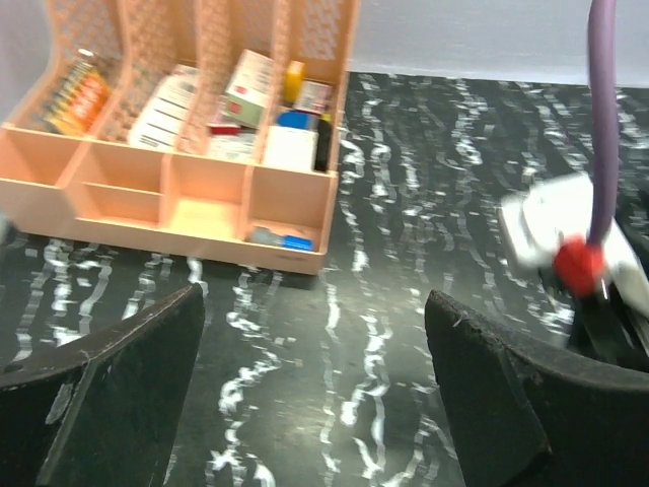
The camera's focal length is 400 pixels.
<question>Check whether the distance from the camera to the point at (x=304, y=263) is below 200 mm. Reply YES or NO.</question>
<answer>NO</answer>
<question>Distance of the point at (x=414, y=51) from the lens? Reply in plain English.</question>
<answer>The point at (x=414, y=51) lies at roughly 640 mm from the camera.</answer>
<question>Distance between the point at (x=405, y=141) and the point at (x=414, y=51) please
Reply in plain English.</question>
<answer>The estimated distance from the point at (x=414, y=51) to the point at (x=405, y=141) is 189 mm.</answer>
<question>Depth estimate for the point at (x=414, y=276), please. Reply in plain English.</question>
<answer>From where the picture was taken, the point at (x=414, y=276) is about 440 mm away.</answer>
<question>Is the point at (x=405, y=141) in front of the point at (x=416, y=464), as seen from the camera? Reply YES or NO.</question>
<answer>NO</answer>
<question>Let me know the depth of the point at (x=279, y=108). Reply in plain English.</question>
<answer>The point at (x=279, y=108) has a depth from the camera of 536 mm.</answer>
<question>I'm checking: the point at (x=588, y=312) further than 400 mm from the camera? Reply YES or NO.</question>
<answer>NO</answer>
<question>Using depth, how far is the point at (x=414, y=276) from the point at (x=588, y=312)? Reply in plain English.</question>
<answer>A straight line from the point at (x=414, y=276) to the point at (x=588, y=312) would be 232 mm long.</answer>
